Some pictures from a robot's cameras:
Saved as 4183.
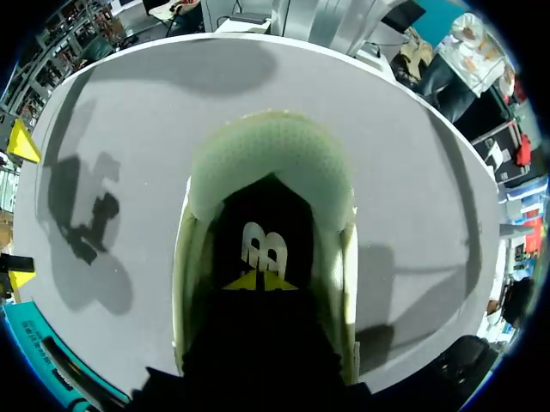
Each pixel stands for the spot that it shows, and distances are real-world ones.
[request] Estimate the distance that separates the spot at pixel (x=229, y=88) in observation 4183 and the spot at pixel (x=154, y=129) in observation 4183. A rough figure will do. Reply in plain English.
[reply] Roughly 97 millimetres.
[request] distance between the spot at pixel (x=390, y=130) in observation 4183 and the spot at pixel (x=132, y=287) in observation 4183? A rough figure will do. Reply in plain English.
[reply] That's roughly 355 millimetres.
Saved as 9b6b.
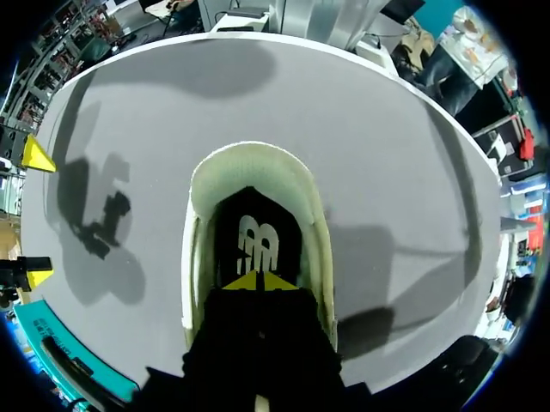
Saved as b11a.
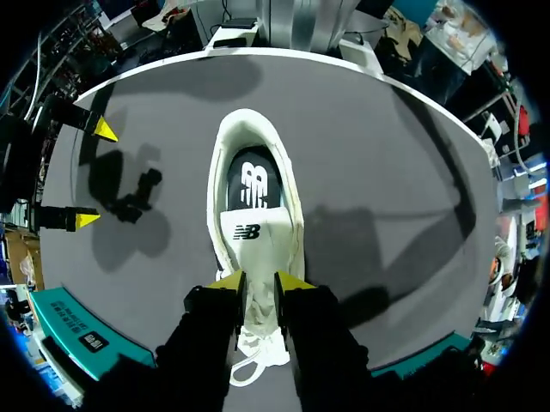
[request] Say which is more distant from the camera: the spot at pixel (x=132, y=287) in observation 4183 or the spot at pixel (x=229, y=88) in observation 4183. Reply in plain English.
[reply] The spot at pixel (x=229, y=88) in observation 4183 lies farther out.
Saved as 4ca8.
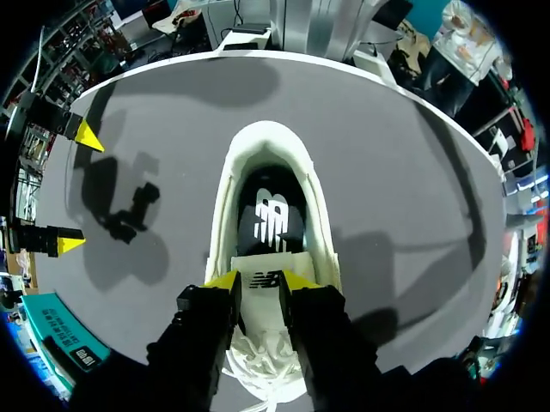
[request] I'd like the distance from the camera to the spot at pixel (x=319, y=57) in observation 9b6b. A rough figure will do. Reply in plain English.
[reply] About 200 millimetres.
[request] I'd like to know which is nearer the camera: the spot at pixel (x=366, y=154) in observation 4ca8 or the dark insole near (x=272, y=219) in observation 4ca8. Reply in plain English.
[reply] Closer: the dark insole near (x=272, y=219) in observation 4ca8
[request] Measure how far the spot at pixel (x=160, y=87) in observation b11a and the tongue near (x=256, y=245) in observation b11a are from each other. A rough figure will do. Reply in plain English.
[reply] Around 379 millimetres.
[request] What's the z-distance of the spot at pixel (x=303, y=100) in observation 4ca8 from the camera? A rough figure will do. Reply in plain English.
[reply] Somewhere near 237 millimetres.
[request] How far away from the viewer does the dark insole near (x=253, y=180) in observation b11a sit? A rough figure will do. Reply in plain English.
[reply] About 200 millimetres.
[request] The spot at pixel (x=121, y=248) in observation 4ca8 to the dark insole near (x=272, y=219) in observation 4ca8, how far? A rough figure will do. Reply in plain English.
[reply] Looks like 229 millimetres.
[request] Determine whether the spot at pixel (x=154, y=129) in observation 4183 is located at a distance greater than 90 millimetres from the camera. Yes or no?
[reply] Yes
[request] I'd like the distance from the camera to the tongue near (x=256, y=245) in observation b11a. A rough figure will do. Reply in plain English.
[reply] Its depth is about 159 millimetres.
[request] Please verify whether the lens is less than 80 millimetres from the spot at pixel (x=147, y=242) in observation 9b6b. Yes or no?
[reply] No
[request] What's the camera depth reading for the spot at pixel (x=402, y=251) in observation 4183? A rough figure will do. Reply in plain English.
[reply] 160 millimetres.
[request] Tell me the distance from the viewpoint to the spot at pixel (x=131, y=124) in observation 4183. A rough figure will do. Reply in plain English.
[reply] Depth: 160 millimetres.
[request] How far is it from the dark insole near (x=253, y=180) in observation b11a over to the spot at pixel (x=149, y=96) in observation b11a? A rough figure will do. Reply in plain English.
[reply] Around 320 millimetres.
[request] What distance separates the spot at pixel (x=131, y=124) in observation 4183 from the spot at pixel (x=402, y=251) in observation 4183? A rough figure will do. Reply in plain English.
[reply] About 354 millimetres.
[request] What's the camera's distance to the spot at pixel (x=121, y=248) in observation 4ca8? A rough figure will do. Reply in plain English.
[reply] Close to 199 millimetres.
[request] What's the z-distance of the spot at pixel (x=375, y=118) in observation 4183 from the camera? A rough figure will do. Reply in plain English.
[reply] Somewhere near 186 millimetres.
